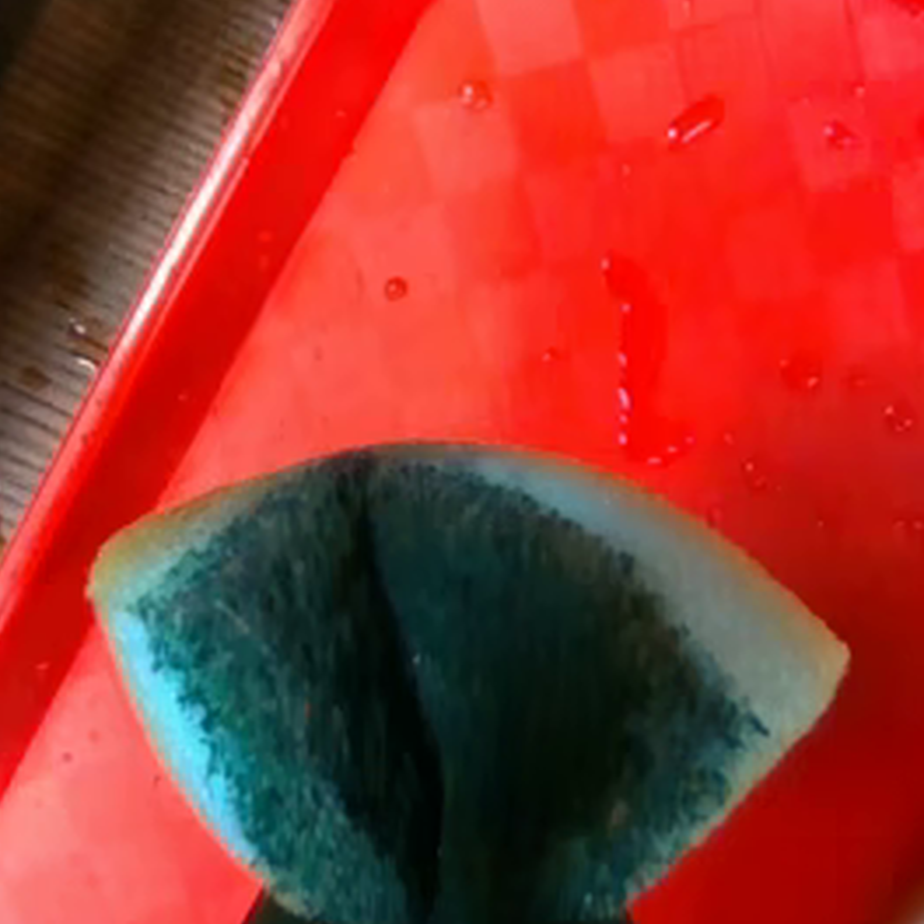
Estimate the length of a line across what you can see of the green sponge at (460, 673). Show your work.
True span: about 3.6 cm
Edges: (267, 481), (661, 874)
Span in pixels = sqrt((661 - 267)^2 + (874 - 481)^2) = 556 px
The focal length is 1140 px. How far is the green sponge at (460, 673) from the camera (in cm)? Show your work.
Depth = focal length * true span / span in pixels = 1140 * 3.6 / 556 = 7.4 cm
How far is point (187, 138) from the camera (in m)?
0.15
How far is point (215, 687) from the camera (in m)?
0.07
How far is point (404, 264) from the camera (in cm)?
15.4
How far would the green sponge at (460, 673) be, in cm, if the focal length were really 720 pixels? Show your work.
Depth = focal length * true span / span in pixels = 720 * 3.6 / 556 = 4.7 cm
